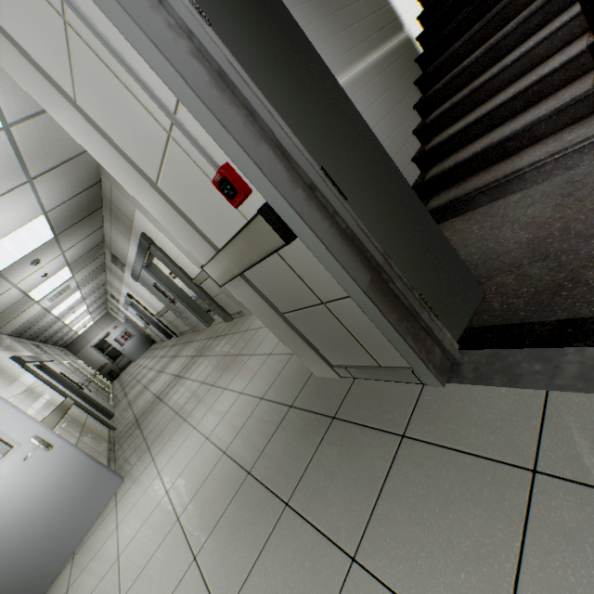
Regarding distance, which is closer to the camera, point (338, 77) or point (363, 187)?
point (363, 187)

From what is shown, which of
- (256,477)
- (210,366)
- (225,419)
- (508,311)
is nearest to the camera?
(508,311)

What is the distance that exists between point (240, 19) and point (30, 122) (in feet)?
10.3

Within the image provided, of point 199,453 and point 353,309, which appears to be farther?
point 199,453

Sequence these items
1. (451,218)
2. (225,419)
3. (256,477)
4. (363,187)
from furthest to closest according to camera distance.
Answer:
(225,419) → (451,218) → (256,477) → (363,187)

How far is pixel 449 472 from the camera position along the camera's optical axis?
3.59 ft

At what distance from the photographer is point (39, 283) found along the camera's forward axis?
6484mm

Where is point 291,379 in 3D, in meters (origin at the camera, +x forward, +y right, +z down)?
(2.48, -0.04, 0.69)

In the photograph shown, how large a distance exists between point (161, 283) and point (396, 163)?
6188 mm

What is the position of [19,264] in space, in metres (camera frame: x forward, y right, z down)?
(5.09, -4.77, -0.57)

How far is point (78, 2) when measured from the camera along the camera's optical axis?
3.29ft

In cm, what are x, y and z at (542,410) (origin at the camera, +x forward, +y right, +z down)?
(104, 86, 40)

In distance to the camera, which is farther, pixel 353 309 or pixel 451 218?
pixel 451 218

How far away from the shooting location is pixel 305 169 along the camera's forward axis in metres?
1.13

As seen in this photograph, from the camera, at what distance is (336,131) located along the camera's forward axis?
1271 mm

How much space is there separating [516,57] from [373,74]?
1188 millimetres

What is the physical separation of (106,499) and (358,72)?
5098 mm

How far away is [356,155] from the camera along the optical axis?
131cm

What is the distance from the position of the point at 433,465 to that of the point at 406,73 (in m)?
3.83

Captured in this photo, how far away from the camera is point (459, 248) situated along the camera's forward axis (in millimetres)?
2174

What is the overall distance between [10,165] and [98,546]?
12.9 feet

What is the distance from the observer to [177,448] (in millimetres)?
3090

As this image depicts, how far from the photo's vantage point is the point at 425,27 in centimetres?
363
